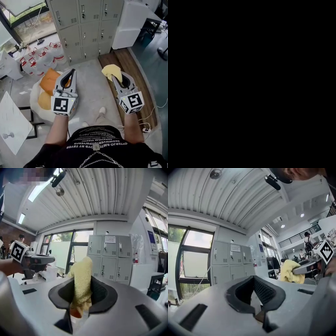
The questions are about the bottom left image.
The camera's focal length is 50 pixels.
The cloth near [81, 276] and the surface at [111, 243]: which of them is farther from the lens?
the surface at [111, 243]

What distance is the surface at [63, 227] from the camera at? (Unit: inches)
approximately 86.2in

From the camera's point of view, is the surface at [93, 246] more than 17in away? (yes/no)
yes

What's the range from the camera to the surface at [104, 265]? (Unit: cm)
approximately 87.2cm

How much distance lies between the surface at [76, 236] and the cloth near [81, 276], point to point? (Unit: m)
approximately 2.276m

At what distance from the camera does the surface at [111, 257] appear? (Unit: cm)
approximately 86.2cm

